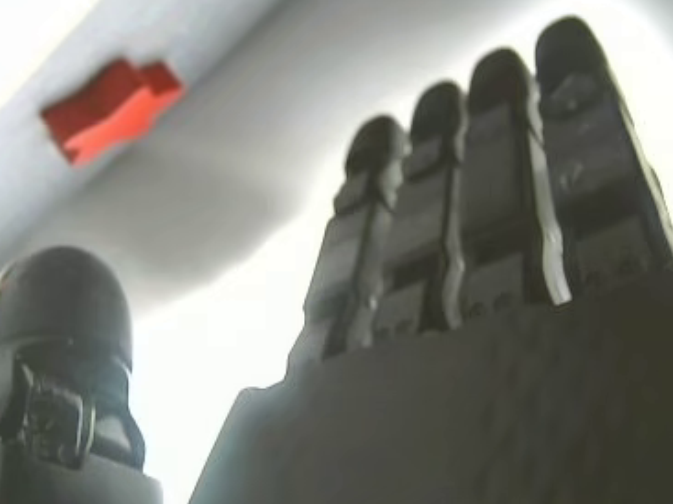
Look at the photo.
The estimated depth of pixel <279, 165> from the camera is 358 millimetres.
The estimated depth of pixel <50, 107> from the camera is 240 millimetres.
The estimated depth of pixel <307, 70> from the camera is 336 millimetres.
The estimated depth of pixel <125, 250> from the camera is 401 millimetres.
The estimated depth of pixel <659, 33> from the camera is 299 millimetres.
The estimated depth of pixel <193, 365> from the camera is 426 millimetres.
